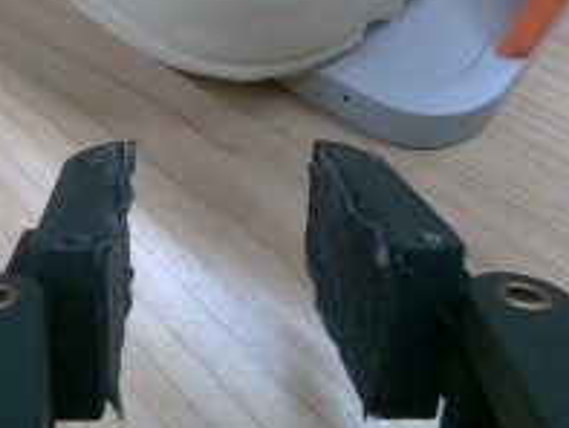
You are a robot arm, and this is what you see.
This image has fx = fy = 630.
the spot at pixel [47, 177] depth (from camera) ... 15.4 centimeters
spatial distance the spot at pixel [105, 166] to the spot at pixel [41, 13] ... 12.2 centimeters
the spot at pixel [41, 13] behind the spot at pixel [558, 368] (depth) ... 11.9 centimeters
the spot at pixel [105, 166] distance from viewpoint ... 8.8 centimeters
distance from camera to the spot at pixel [134, 377] ... 13.0 centimeters
Euclidean distance the spot at pixel [203, 229] to the spot at pixel [558, 368] ... 9.5 centimeters
distance from camera to the spot at pixel [203, 229] ... 14.8 centimeters
3D dist the spot at pixel [134, 377] to the spot at pixel [99, 120] ... 7.0 centimeters
